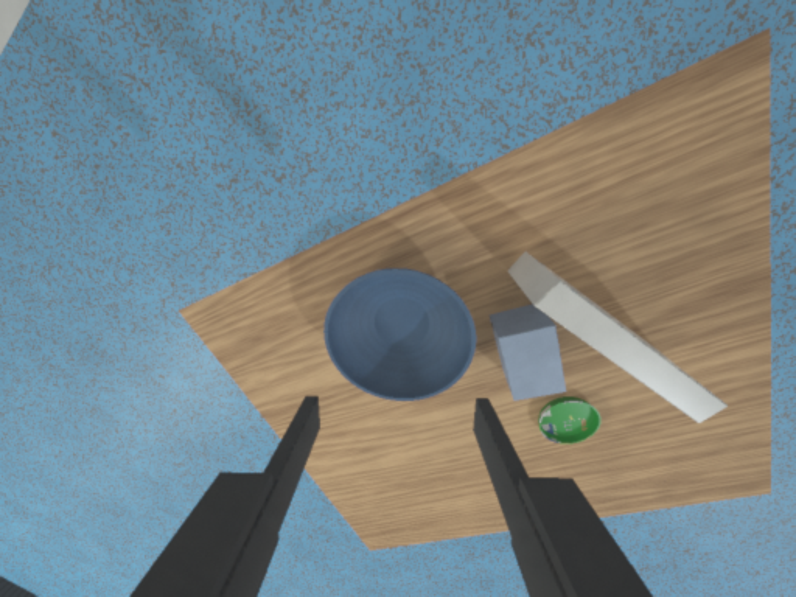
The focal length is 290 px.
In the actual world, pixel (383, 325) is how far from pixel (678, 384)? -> 21.7 centimeters
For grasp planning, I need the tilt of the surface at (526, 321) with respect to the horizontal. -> 90°
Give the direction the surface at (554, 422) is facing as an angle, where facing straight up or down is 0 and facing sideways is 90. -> 1°
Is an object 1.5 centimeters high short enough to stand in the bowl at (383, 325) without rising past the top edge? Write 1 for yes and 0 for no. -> 1
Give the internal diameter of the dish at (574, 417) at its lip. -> 5.4 centimeters
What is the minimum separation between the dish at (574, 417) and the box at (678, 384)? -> 5.4 centimeters
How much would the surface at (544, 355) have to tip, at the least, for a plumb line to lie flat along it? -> 90°
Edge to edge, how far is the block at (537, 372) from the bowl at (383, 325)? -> 1.6 centimeters
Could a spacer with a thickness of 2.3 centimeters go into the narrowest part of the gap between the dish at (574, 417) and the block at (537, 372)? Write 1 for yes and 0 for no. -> 1
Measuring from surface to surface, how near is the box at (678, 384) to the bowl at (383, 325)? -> 4.0 centimeters
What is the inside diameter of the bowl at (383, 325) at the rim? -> 12.0 centimeters
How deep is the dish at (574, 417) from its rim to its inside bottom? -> 0.7 centimeters
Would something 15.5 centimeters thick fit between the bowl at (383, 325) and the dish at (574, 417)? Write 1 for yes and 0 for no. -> 0
